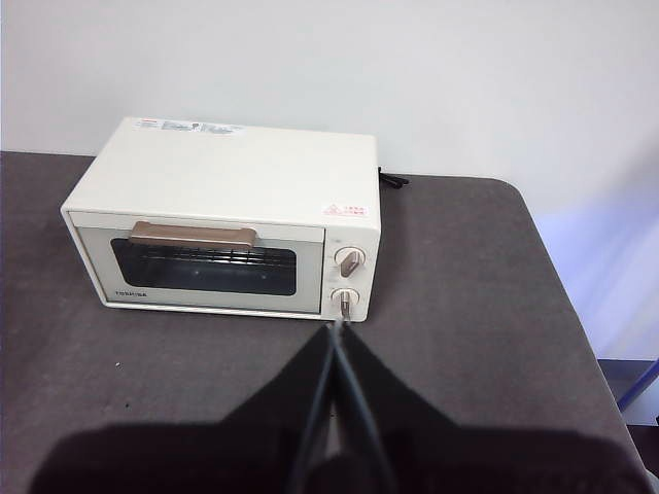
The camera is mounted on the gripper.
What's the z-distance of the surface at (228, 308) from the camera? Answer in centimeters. 63.4 cm
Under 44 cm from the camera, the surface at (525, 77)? No
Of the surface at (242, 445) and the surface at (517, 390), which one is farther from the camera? The surface at (517, 390)
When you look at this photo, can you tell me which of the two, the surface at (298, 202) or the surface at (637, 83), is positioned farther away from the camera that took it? The surface at (637, 83)
